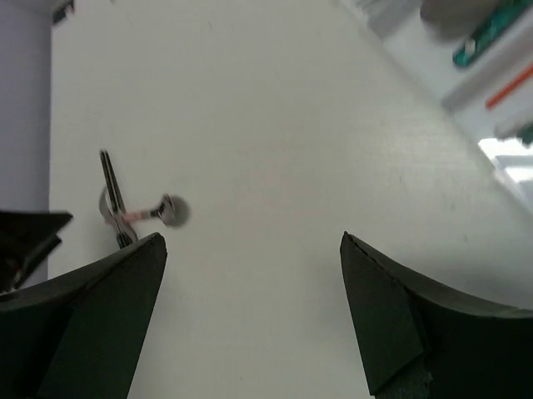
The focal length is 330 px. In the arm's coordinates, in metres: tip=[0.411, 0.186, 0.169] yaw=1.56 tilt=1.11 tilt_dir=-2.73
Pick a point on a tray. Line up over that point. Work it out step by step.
Tray: at (466, 100)
Spot straight below the gripper: (373, 235)
Offset right in the image: about 0.070 m
Offset up in the image: about 0.093 m
Image right, in the arm's axes = (cos(yaw), sin(yaw)) = (cos(1.56), sin(1.56)) = (0.011, 1.000)
Image up, in the arm's axes = (-sin(yaw), cos(yaw)) = (-1.000, 0.011)
Move = offset right * image right + offset up * image up = 0.070 * (0.011, 1.000) + 0.093 * (-1.000, 0.011) = (-0.092, 0.071) m
Goal = tip + move = (0.411, 0.186) + (-0.092, 0.071) = (0.319, 0.257) m
Distance to move = sqrt((-0.092)^2 + 0.071^2) = 0.116 m
Lined up before the move (within 0.02 m)? 0.116 >= 0.02, so no
